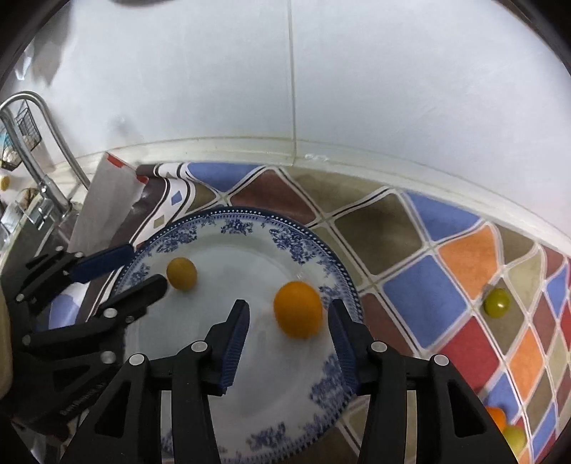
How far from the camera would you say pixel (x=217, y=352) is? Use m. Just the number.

0.075

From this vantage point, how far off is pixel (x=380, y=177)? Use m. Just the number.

0.176

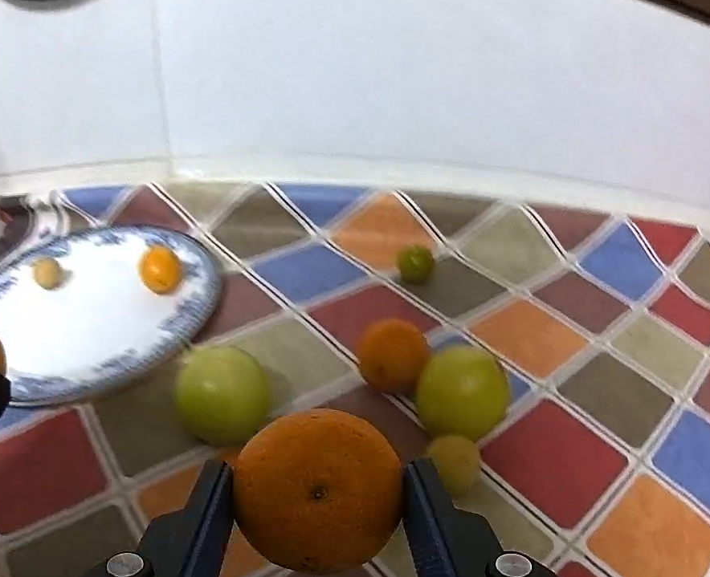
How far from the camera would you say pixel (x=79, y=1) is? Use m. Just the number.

0.340

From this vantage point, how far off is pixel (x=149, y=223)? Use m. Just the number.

0.426

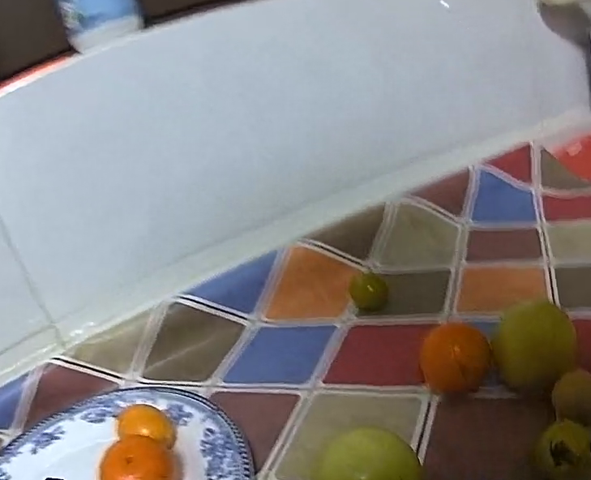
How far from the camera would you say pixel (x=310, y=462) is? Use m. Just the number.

0.241

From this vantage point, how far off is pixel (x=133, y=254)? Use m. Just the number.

0.380

